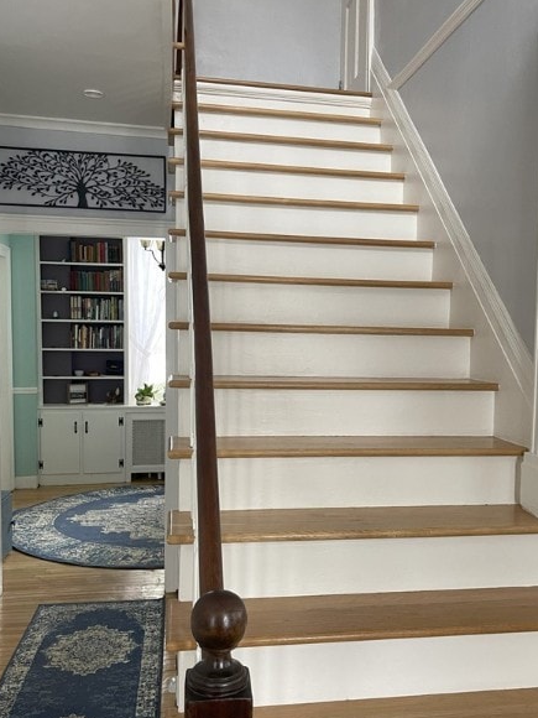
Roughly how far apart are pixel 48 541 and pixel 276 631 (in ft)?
13.6

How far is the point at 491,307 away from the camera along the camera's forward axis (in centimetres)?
242

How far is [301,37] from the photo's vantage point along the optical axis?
211 inches

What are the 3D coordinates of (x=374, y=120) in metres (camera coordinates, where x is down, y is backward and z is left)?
(-1.22, -3.61, -0.54)

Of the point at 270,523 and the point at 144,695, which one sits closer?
the point at 270,523

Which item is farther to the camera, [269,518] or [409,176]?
[409,176]

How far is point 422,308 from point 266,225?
2.45 feet

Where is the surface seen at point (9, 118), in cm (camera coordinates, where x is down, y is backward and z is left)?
(-151, -455, 163)

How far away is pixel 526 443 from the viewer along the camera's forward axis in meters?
2.13

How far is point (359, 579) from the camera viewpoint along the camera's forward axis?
1.85 m

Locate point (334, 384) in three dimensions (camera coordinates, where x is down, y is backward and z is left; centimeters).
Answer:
(8, -226, -21)

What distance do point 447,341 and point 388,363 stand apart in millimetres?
244

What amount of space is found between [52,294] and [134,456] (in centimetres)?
183

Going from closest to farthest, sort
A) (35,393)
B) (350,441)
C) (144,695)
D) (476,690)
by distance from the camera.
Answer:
(476,690) → (350,441) → (144,695) → (35,393)

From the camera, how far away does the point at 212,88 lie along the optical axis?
12.0 feet

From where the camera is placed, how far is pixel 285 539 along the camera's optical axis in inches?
70.1

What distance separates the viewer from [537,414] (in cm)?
197

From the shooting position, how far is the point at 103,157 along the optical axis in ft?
15.4

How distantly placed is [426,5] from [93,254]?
4904mm

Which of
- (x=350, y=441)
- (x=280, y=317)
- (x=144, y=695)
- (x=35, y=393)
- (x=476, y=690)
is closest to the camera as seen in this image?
(x=476, y=690)

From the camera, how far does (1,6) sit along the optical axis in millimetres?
3050

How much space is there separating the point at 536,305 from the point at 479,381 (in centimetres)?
44

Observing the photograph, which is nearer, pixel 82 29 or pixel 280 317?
pixel 280 317
